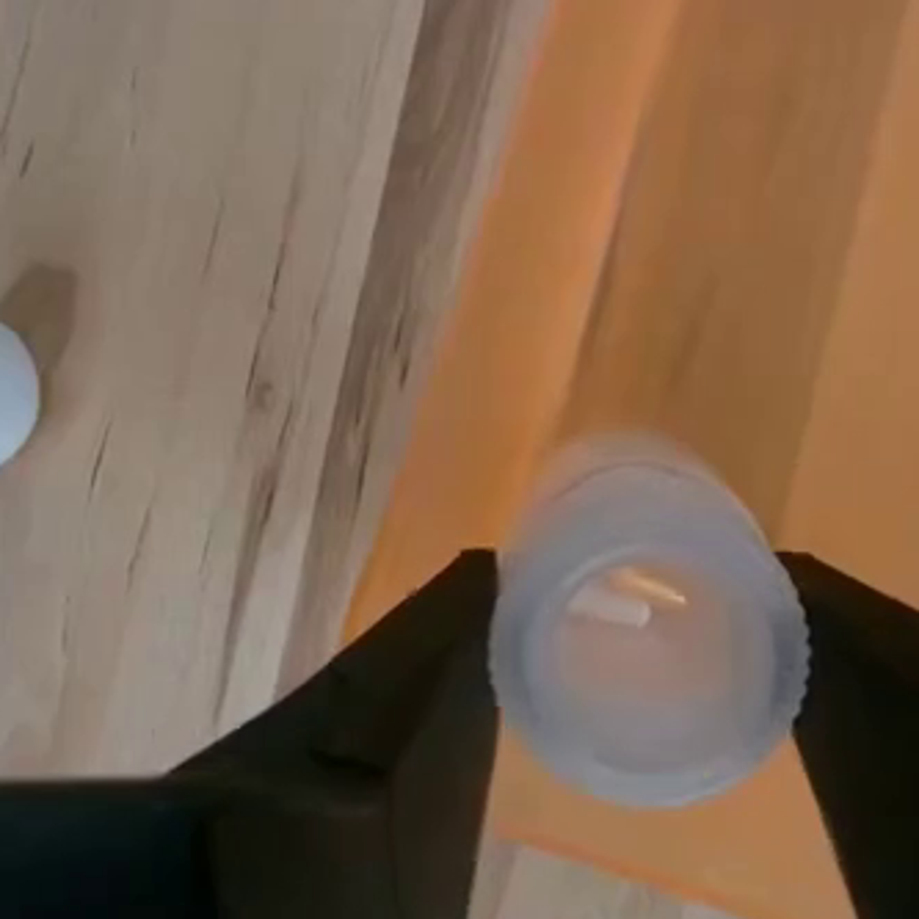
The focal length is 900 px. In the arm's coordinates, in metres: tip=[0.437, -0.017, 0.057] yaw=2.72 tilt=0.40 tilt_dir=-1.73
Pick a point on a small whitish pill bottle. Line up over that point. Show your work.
Small whitish pill bottle: at (647, 622)
Where the gripper would land: (647, 586)
Offset right in the image ≈ -0.001 m
Offset up in the image ≈ -0.001 m
Image right, in the arm's axes = (cos(yaw), sin(yaw)) = (cos(2.72), sin(2.72)) = (-0.912, 0.409)
Image up, in the arm's axes = (-sin(yaw), cos(yaw)) = (-0.409, -0.912)
Move = offset right × image right + offset up × image up = -0.001 × (-0.912, 0.409) + (-0.001) × (-0.409, -0.912) = (0.001, 0.001) m
New position = tip + move = (0.437, -0.017) + (0.001, 0.001) = (0.438, -0.016) m
Length of the move = √(0.001² + 0.001²) = 0.001 m
Already lined up (within 0.02 m)? 0.001 < 0.02, so yes
